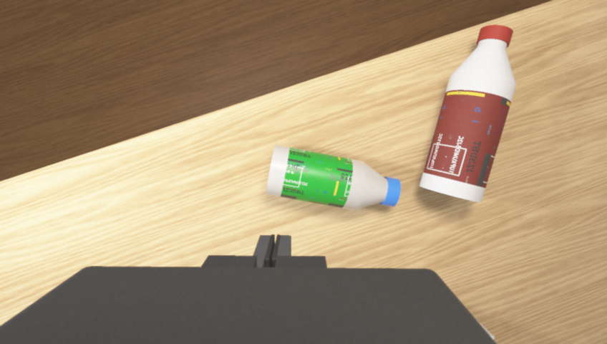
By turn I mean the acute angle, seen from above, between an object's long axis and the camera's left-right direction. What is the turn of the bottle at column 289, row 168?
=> ~11 degrees
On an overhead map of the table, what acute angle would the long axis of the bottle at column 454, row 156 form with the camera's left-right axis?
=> ~76 degrees
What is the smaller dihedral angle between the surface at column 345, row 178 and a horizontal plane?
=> ~15 degrees
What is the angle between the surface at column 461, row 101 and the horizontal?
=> ~53 degrees
